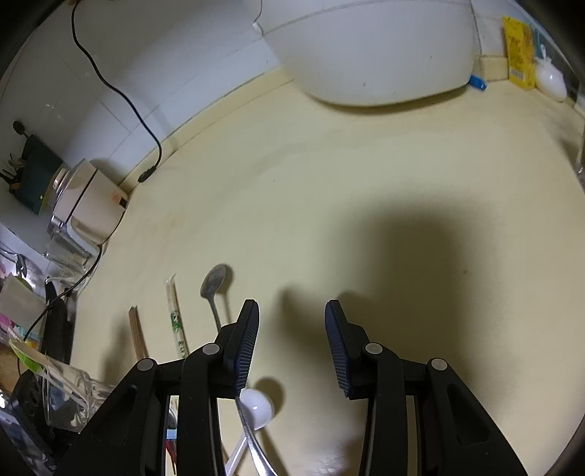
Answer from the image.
Which is closer to where the photo was taken from, the wooden stick near (136, 331) or the spot near (255, 402)?

That's the spot near (255, 402).

Going by depth from the camera, is pixel (410, 120) the nearer one relative to pixel (290, 127)?

yes

Pick the farther one: pixel (315, 421) or pixel (462, 127).

Pixel (462, 127) is deeper.

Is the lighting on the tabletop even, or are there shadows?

There are soft, dark shadows on the tabletop, so the lighting is not even.

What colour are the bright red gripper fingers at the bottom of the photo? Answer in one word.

Black

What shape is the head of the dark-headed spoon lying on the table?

A rounded oval

is the metal spoon near (214, 283) closer than 8 cm to the camera

no

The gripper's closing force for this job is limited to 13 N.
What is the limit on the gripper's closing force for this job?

The gripper's closing force is limited to 13 N.

